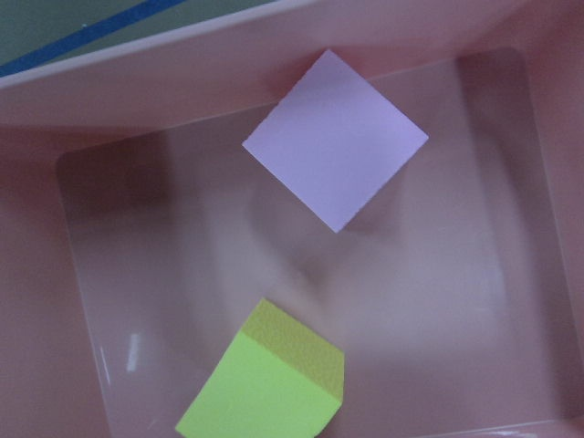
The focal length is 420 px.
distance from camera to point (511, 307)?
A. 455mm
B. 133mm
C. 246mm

C

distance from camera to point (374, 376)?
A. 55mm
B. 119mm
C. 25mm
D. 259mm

D

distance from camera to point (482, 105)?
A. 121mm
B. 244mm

B

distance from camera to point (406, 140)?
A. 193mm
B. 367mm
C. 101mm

A

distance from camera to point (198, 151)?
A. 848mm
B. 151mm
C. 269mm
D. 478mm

C

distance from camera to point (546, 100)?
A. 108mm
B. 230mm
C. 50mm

B

